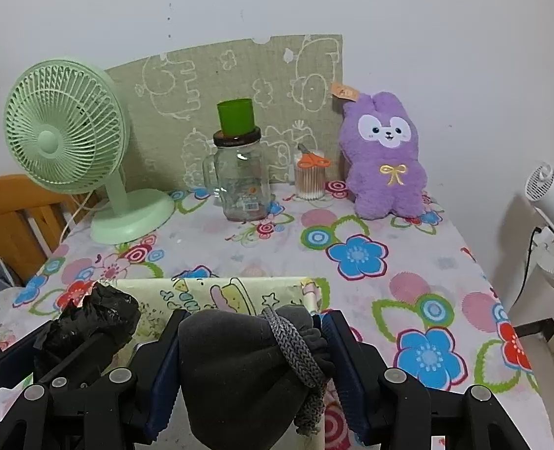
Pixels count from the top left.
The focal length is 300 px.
Q: Distance, the dark grey drawstring pouch at (240,376) to the surface at (363,427)?
A: 43 millimeters.
Q: From the camera's point of view, which is nearer: the surface at (134,126) or the dark grey drawstring pouch at (240,376)?
A: The dark grey drawstring pouch at (240,376).
Q: What distance separates the surface at (262,396) from the camera?
A: 87 millimeters.
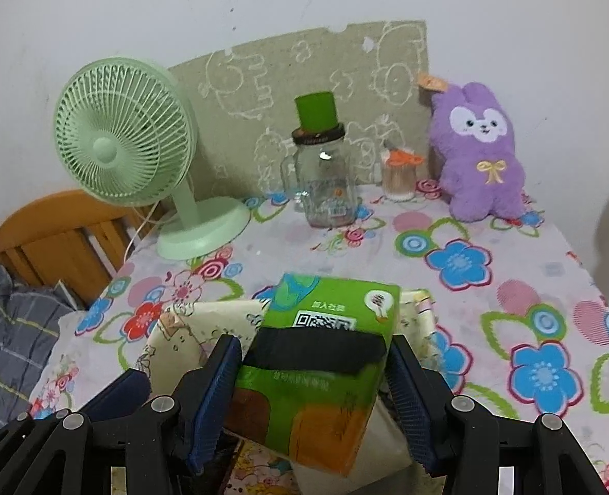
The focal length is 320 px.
Q: Distance, the open fabric basket at (191,320) to the green pack at (314,361)?
A: 161 millimeters.
Q: From the camera's point of view, which is nearer: the surface at (237,240) or the open fabric basket at (191,320)?
A: The open fabric basket at (191,320).
Q: What distance separates the green pack at (314,361) from the camera?
A: 100 millimeters.
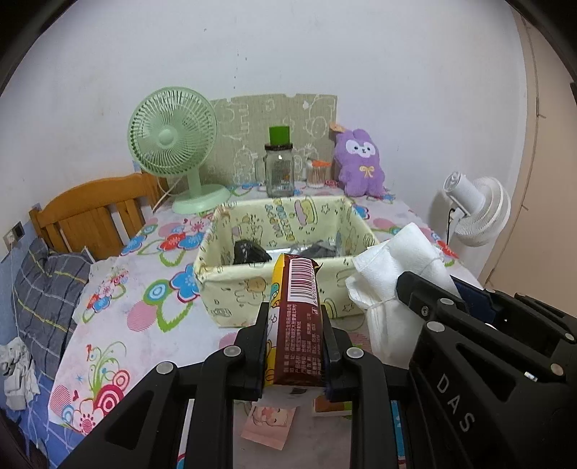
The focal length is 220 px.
Q: Distance, the surface at (352,128) to the surface at (295,386)?
A: 723 millimeters.
Q: From the camera's point of view, which is nearer: the surface at (177,136) or the surface at (295,386)?
A: The surface at (295,386).
Q: What distance separates the surface at (227,205) from the camera?
A: 318 millimeters.
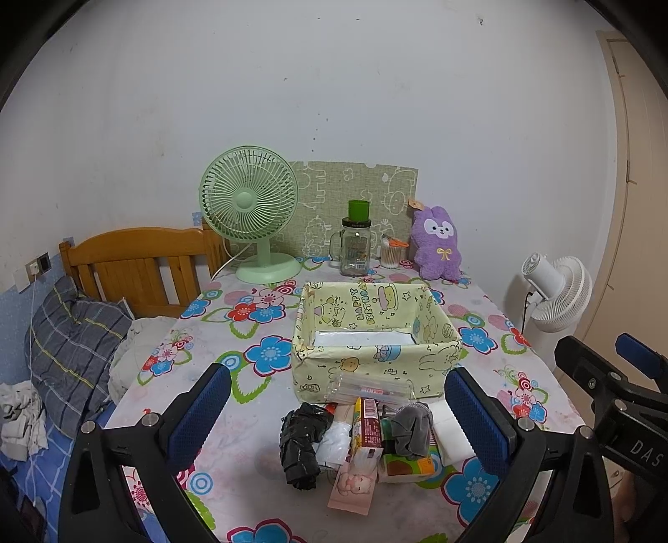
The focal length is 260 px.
Q: Distance, the scuffed white wall at (334,83) to the box at (433,332)?
A: 682 millimeters.
Q: From the camera's point of view, which is nearer: the wooden headboard at (137,267) or the surface at (398,361)?
A: The surface at (398,361).
Q: What distance separates the counter at (234,455) from the camera?
A: 232 millimeters.
